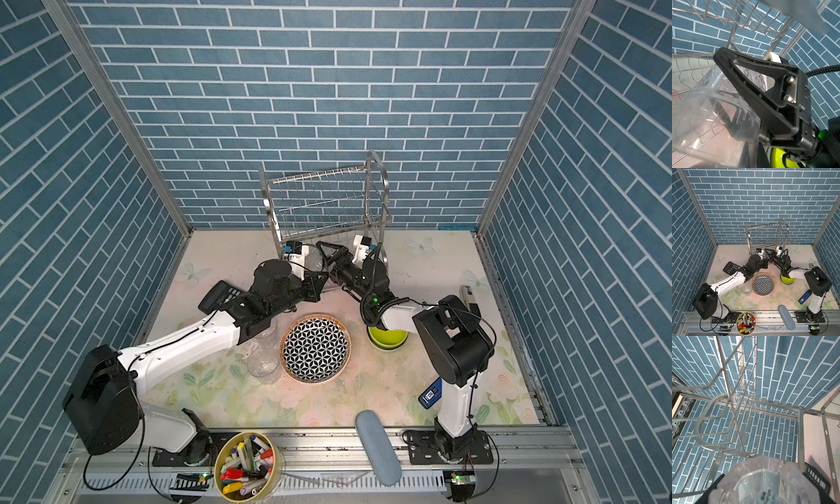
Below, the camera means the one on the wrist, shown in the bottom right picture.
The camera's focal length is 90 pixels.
How far is the surface at (x=697, y=392) from where the picture was taken? Use a full sentence.
Measured from the camera, the surface at (x=697, y=392) is 30.6 in away.
Which of the surface at (x=814, y=438) and the surface at (x=678, y=357) is at the greater distance from the camera? Use a full sentence.
Between the surface at (x=814, y=438) and the surface at (x=678, y=357), the object deeper in the scene is the surface at (x=678, y=357).
is the surface at (x=731, y=481) nearer to camera compared to the surface at (x=821, y=361)
Answer yes or no.
yes
How much distance lies between the surface at (x=697, y=392) and the surface at (x=679, y=455), point to point? Use a full sentence.
Measured in 3D, the distance from the surface at (x=697, y=392) to the surface at (x=679, y=455) is 17.3 in.
From the camera, how far is the surface at (x=679, y=455)? Use a full sentence.
Along the camera's viewing axis, the surface at (x=679, y=455) is 26.2 in out.
camera to the surface at (x=718, y=471) distance pls
Use a full sentence.
Seen from the camera, the surface at (x=718, y=471) lies at a depth of 24.6 in.
